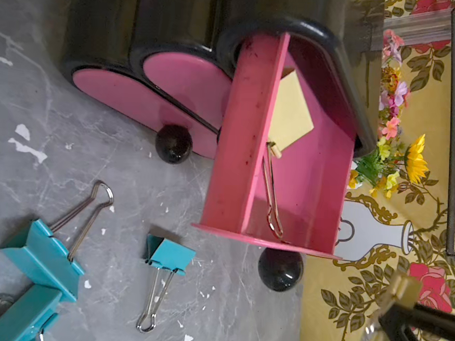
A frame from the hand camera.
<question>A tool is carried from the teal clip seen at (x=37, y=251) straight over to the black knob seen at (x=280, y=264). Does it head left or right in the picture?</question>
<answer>right</answer>
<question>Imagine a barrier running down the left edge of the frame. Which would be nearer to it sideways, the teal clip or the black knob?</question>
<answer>the teal clip</answer>
